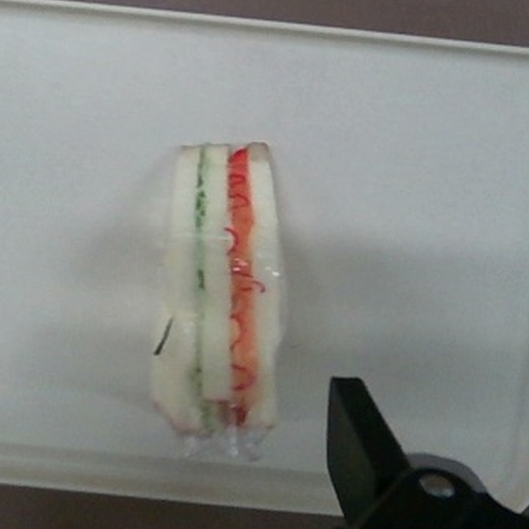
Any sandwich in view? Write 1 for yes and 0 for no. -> 1
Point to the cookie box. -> cookie box not visible
